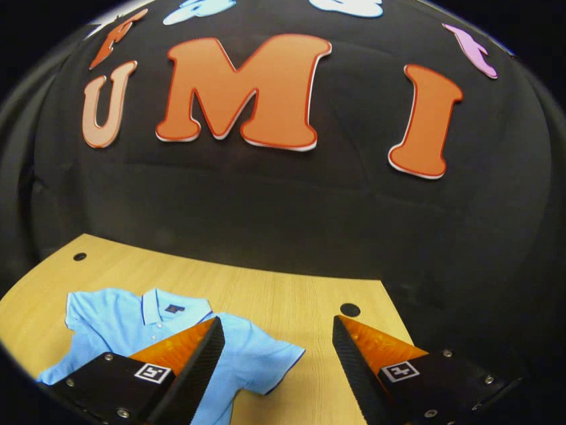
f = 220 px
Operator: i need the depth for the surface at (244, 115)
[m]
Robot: 0.366
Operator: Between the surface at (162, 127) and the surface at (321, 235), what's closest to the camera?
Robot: surface at (162, 127)
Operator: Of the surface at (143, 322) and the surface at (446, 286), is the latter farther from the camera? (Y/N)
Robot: Y
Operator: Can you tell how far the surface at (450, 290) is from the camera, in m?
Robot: 0.443
